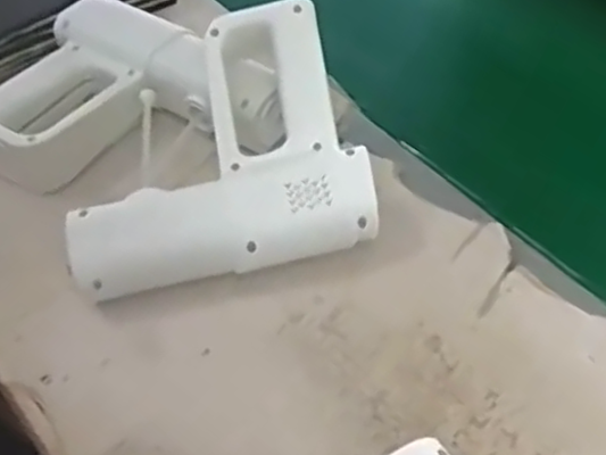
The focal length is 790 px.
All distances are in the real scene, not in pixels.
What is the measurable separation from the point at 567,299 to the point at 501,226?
6.9cm

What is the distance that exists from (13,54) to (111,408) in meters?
0.351

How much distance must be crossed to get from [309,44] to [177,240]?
176 mm

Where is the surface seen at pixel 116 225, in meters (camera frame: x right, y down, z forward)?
(-0.126, -0.001, 0.534)

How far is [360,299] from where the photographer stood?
541 mm

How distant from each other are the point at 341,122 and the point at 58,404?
1.011 ft

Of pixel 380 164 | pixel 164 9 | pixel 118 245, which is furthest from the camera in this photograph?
pixel 164 9

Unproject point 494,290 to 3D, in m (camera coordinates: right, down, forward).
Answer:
(0.131, 0.043, 0.538)

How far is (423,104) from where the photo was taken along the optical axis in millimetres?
1199

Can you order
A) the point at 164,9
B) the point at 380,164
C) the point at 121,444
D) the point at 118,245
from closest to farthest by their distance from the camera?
the point at 121,444 → the point at 118,245 → the point at 380,164 → the point at 164,9

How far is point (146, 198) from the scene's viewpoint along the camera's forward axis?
1.785 feet

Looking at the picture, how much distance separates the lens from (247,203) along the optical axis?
53.5 centimetres

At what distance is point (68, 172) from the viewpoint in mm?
642

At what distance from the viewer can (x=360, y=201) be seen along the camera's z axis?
538mm

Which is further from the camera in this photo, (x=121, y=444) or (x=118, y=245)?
(x=118, y=245)

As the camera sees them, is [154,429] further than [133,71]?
No

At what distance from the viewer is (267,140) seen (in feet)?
2.031

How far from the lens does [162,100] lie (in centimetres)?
65.5

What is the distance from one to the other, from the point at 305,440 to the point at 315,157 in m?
0.193

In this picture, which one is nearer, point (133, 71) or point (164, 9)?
point (133, 71)

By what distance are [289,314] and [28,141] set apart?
9.51 inches

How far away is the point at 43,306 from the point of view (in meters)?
0.568

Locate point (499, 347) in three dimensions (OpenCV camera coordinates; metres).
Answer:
(0.129, 0.079, 0.515)
